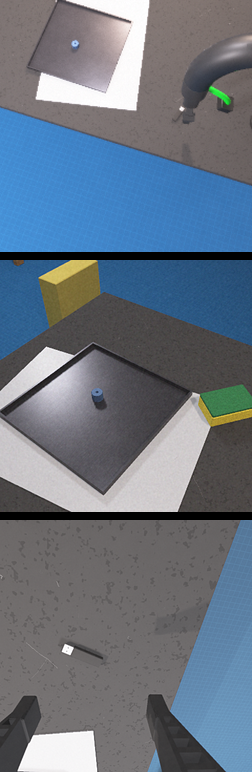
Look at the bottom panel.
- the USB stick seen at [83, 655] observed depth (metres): 0.213
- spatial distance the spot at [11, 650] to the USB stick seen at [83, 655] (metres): 0.094
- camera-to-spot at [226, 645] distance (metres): 1.052
